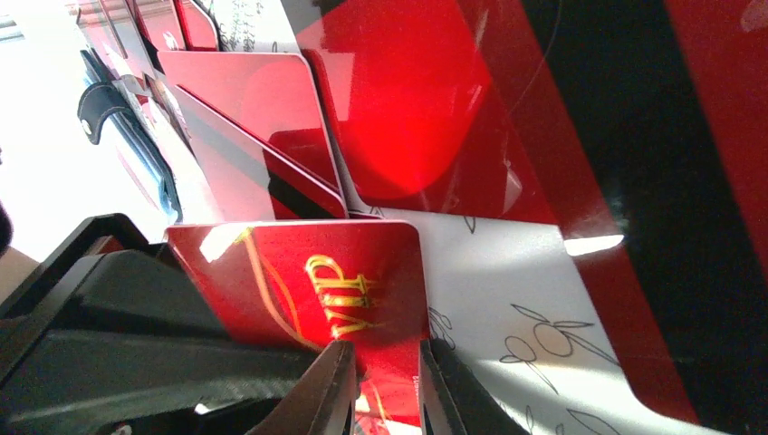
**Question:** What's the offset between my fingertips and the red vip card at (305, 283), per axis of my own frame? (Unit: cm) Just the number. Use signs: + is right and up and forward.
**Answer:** (-2.0, 2.2, 0.0)

